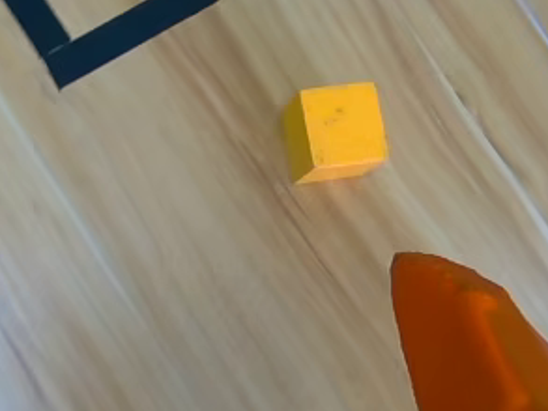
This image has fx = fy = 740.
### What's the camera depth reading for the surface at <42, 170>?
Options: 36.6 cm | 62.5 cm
36.6 cm

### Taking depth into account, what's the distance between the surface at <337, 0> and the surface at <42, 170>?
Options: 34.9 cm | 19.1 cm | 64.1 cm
19.1 cm

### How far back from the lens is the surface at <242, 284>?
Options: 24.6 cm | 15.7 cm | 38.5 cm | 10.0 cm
38.5 cm

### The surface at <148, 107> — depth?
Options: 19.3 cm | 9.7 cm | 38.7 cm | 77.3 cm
38.7 cm

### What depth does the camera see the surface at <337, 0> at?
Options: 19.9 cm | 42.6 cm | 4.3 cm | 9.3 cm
42.6 cm

